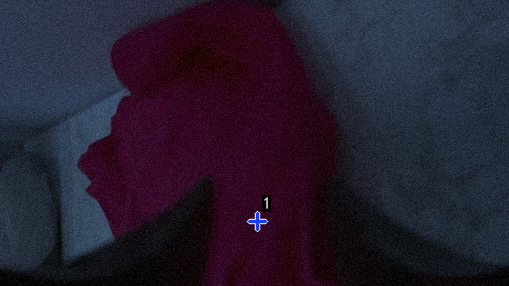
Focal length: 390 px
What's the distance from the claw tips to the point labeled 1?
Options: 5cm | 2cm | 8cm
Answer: 5cm
